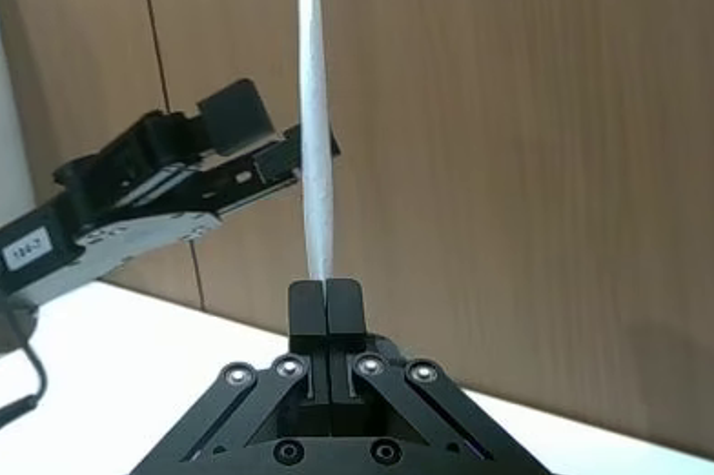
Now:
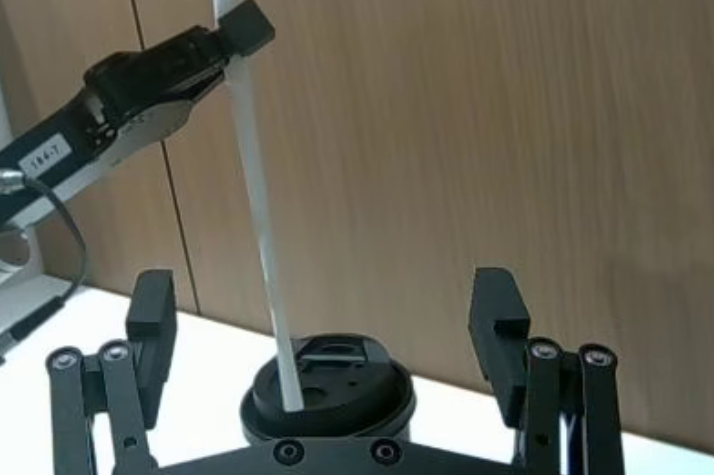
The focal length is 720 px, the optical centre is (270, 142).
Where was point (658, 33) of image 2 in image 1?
[670, 49]
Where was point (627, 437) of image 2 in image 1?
[625, 440]
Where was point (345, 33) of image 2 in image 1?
[360, 38]
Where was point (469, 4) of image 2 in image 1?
[485, 14]
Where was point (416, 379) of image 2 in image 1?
hidden
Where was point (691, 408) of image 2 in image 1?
[690, 414]
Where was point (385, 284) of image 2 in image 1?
[391, 285]
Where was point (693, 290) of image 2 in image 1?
[695, 299]
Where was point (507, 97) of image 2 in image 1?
[519, 106]
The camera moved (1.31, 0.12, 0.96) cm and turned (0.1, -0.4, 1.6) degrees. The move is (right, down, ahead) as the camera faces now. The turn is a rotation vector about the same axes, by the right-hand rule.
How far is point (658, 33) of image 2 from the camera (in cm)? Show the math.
Match in image 1: (670, 49)
Lens distortion: small
Without the rotation = (670, 49) rotated by (-0.1, 0.4, -1.6) degrees = (674, 39)
Shift in x = 674 - 658 = 16 px
Pixels from centre = 674 - 270 = 404 px
Depth = (focal length * move right - pixels from centre * move ahead) / shift = (720 * 1.31 - 404 * 0.96) / 16 = (943.2 - 387.84) / 16 = 555.36 / 16 = 34.7 cm
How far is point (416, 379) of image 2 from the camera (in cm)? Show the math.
Match in image 1: hidden, so can't triangulate
Depth ≈ 53.6 cm
